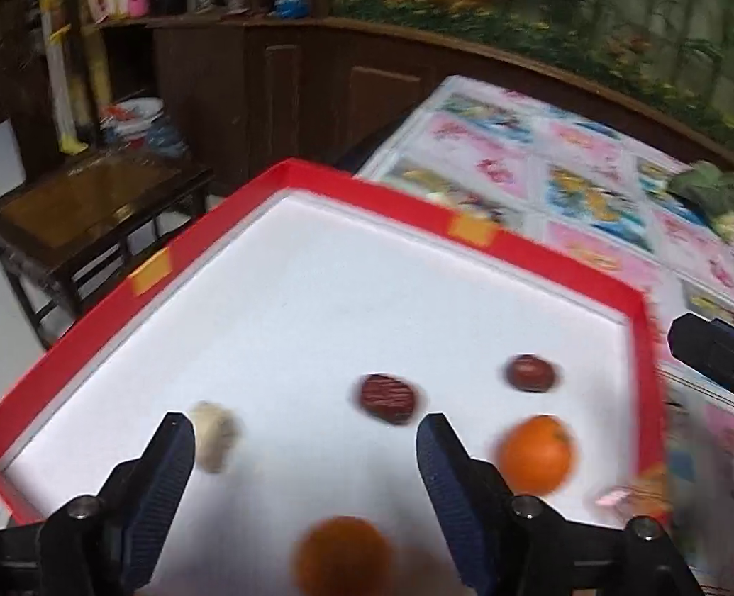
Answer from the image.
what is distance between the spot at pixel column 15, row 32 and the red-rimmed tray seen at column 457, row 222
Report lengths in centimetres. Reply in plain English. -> Straight-line distance, the spot at pixel column 15, row 32 to the red-rimmed tray seen at column 457, row 222: 101.0cm.
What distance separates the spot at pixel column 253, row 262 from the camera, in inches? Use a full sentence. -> The z-distance from the camera to the spot at pixel column 253, row 262 is 9.7in.
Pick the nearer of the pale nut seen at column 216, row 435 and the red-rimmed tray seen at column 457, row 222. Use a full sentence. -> Looking at the pale nut seen at column 216, row 435 and the red-rimmed tray seen at column 457, row 222, the camera sits closer to the pale nut.
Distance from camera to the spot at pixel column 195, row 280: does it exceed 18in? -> No.
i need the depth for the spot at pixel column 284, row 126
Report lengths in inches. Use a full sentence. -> Measured from the camera, the spot at pixel column 284, row 126 is 58.0in away.
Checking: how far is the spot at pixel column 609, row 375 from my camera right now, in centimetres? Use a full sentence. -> The spot at pixel column 609, row 375 appears at a camera distance of 22.5cm.
